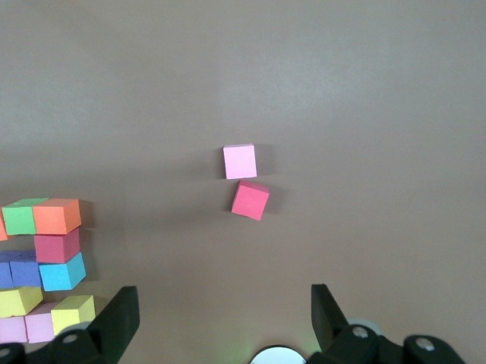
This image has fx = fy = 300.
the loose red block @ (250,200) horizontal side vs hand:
Right.
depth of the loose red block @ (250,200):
58 cm.
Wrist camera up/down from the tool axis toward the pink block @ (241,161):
Up.
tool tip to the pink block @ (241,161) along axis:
41 cm.
